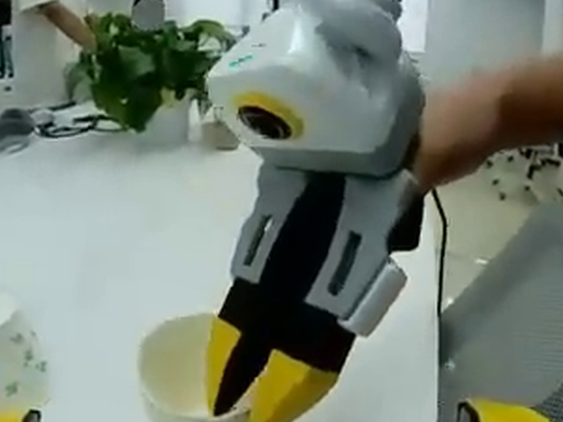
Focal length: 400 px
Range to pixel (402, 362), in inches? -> Approximately 13.1 in.
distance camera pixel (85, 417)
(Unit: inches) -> Roughly 9.8 in from the viewpoint.
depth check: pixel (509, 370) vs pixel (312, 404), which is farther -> Farther: pixel (509, 370)
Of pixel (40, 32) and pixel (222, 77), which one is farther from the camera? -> It's pixel (40, 32).
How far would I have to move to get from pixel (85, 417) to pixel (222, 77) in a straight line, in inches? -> It's about 10.5 in.
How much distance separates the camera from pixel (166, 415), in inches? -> 6.5 in from the camera.
